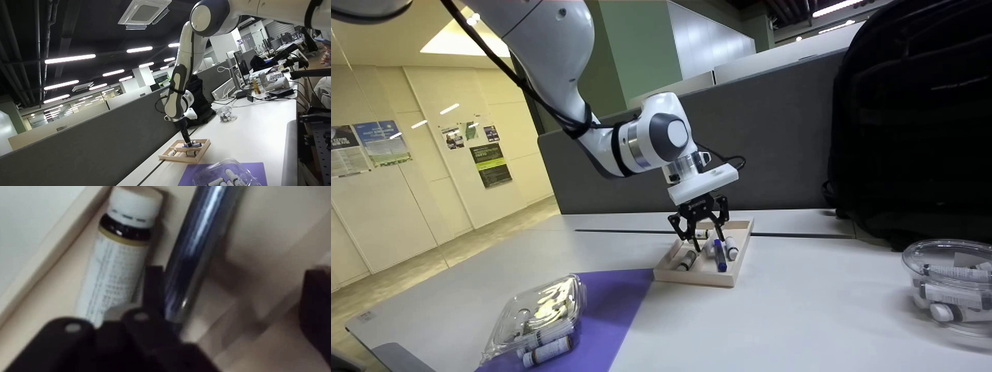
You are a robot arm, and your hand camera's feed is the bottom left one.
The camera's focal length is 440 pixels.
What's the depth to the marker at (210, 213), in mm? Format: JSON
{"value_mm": 179}

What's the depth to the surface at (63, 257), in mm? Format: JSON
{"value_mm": 212}

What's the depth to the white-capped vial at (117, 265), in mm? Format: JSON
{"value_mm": 188}

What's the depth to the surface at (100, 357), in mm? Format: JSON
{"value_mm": 117}

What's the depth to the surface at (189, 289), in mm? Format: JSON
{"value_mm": 192}

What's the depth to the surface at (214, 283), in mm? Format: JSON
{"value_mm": 209}

